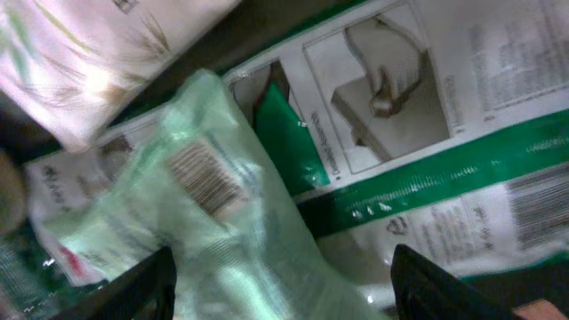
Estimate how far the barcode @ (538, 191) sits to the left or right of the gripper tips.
101 mm to the right
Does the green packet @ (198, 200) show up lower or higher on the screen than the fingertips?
higher
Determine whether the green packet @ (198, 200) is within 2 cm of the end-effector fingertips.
no
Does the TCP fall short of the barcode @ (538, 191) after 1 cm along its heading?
yes
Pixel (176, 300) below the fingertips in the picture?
yes
